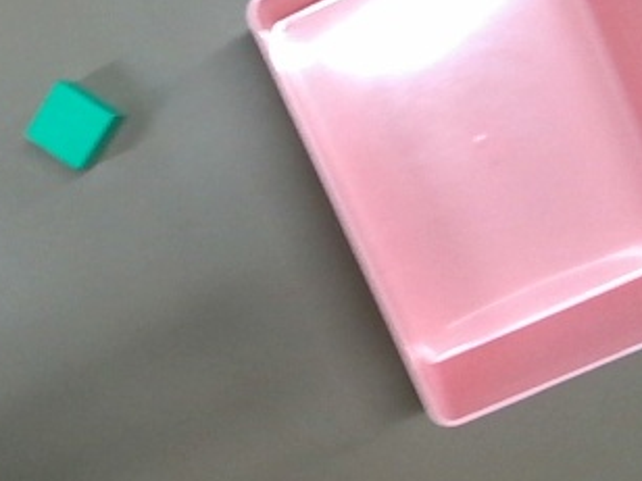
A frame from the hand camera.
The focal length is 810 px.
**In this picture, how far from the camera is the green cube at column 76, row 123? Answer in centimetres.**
~59.3 centimetres.

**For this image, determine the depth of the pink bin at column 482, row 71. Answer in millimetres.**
~606 millimetres.

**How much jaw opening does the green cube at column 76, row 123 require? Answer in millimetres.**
~53 millimetres.

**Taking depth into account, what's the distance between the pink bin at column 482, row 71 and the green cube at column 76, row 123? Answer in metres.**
~0.306 metres.

